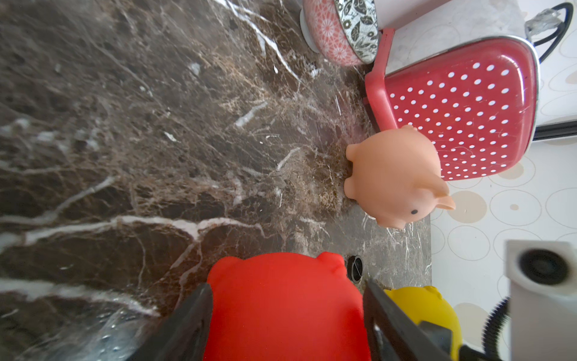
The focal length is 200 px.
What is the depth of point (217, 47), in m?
0.154
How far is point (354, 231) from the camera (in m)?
0.294
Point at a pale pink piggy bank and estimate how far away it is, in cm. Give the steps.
Position in the image: (397, 187)
Endpoints: (376, 134), (409, 221)
Apparent span = √((409 − 376)² + (221 − 134)²) = 93 px
Real span ≈ 10.7 cm
Distance = focal length × real span / apparent span = 200 × 10.7 / 93 = 23.0 cm
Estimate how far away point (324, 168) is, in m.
0.248
